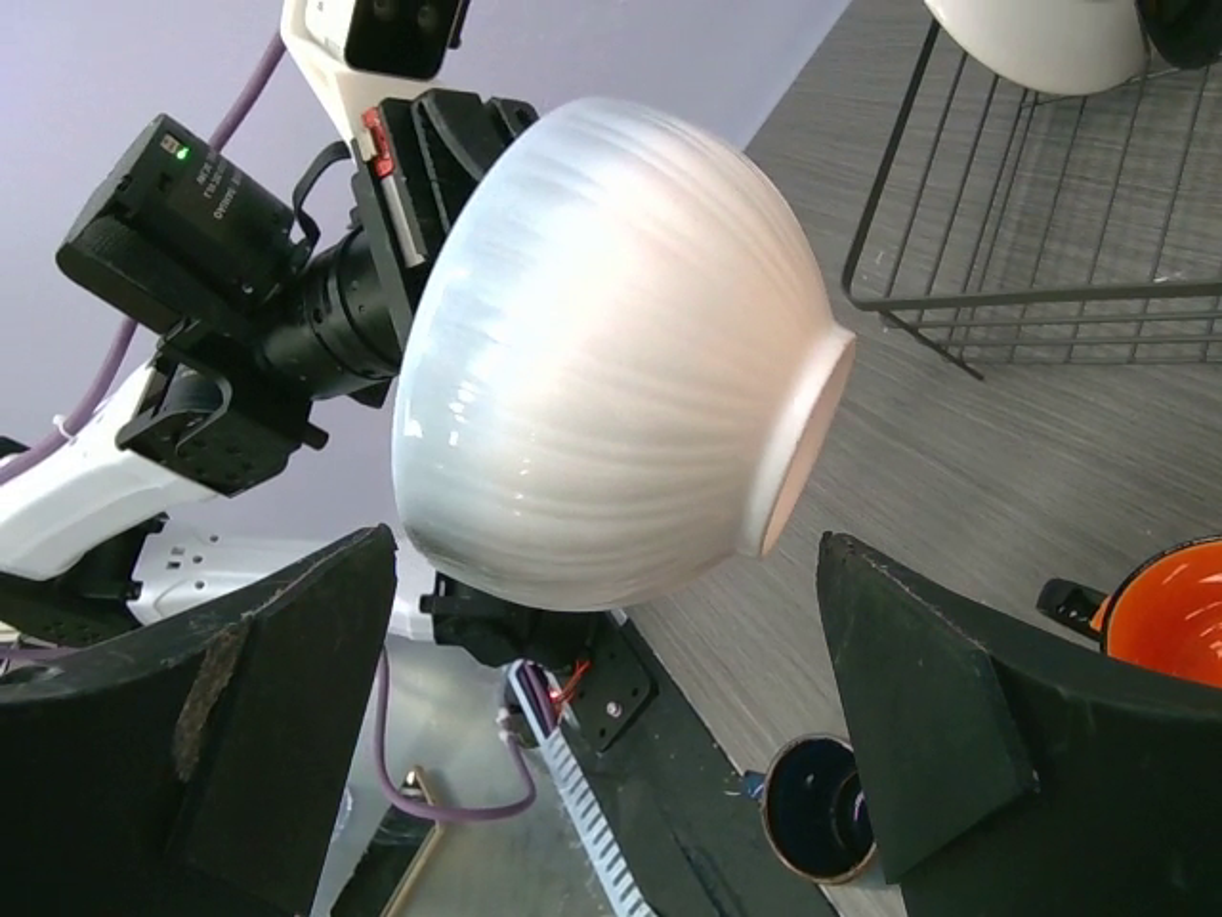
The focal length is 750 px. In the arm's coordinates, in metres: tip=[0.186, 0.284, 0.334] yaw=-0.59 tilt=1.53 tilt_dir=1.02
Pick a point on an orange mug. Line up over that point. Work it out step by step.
Orange mug: at (1159, 621)
Where the gripper would land: (600, 547)
Error right in the image ≈ 0.061 m
Error up in the image ≈ 0.051 m (measured parallel to the ground, though from here the point appears below the landing spot)
Image right, in the arm's axes = (cos(yaw), sin(yaw)) = (cos(-0.59), sin(-0.59)) = (0.831, -0.556)
Image up, in the arm's axes = (-sin(yaw), cos(yaw)) = (0.556, 0.831)
Move = error right · image right + error up · image up = 0.061 · (0.831, -0.556) + 0.051 · (0.556, 0.831) = (0.079, 0.008) m
Target = tip + move = (0.186, 0.284) + (0.079, 0.008) = (0.265, 0.292) m
Distance to move = √(0.079² + 0.008²) = 0.079 m
Already lined up (within 0.02 m)? 0.079 ≥ 0.02, so no
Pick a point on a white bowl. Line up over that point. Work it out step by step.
White bowl: at (631, 354)
Where the gripper would land: (600, 547)
Error right in the image ≈ 0.033 m
Error up in the image ≈ 0.014 m
Image right, in the arm's axes = (cos(yaw), sin(yaw)) = (cos(-0.59), sin(-0.59)) = (0.831, -0.556)
Image up, in the arm's axes = (-sin(yaw), cos(yaw)) = (0.556, 0.831)
Move = error right · image right + error up · image up = 0.033 · (0.831, -0.556) + 0.014 · (0.556, 0.831) = (0.035, -0.007) m
Target = tip + move = (0.186, 0.284) + (0.035, -0.007) = (0.221, 0.277) m
Distance to move = √(0.035² + (-0.007)²) = 0.036 m
Already lined up (within 0.02 m)? 0.036 ≥ 0.02, so no
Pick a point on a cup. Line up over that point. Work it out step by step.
Cup: at (808, 793)
Where the gripper would land: (600, 547)
Error right in the image ≈ -0.110 m (measured parallel to the ground, though from here the point appears right of the landing spot)
Error up in the image ≈ 0.014 m (measured parallel to the ground, though from here the point appears below the landing spot)
Image right, in the arm's axes = (cos(yaw), sin(yaw)) = (cos(-0.59), sin(-0.59)) = (0.831, -0.556)
Image up, in the arm's axes = (-sin(yaw), cos(yaw)) = (0.556, 0.831)
Move = error right · image right + error up · image up = -0.110 · (0.831, -0.556) + 0.014 · (0.556, 0.831) = (-0.084, 0.073) m
Target = tip + move = (0.186, 0.284) + (-0.084, 0.073) = (0.102, 0.357) m
Distance to move = √((-0.084)² + 0.073²) = 0.111 m
Already lined up (within 0.02 m)? 0.111 ≥ 0.02, so no
